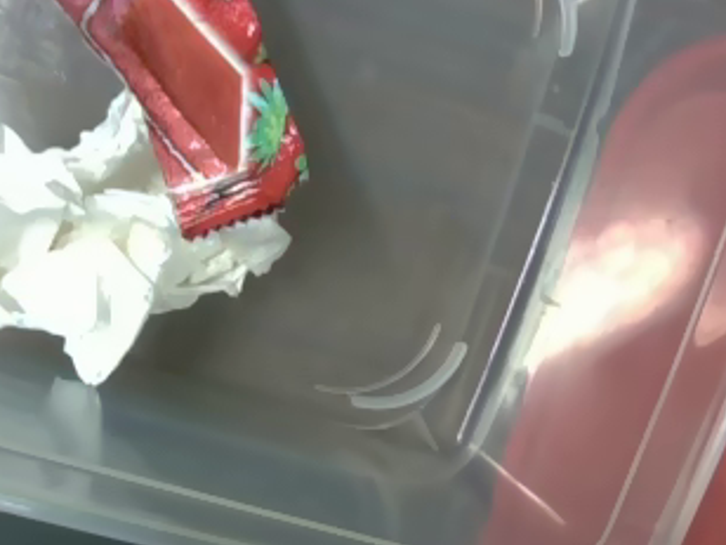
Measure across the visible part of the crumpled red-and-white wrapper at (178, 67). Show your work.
Physical size ≈ 3.2 cm
Endpoints: (133, 93), (258, 22)
Size in the image = √((258 - 133)² + (93 - 22)²) = 144 px
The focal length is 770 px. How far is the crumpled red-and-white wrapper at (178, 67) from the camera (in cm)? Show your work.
Depth = focal length · physical size / size in the image = 770 · 3.2 / 144 = 17.1 cm
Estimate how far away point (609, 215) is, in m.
0.237
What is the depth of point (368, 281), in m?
0.226
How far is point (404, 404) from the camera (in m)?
0.232
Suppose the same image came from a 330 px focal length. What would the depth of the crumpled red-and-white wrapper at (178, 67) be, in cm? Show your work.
Depth = focal length · physical size / size in the image = 330 · 3.2 / 144 = 7.3 cm
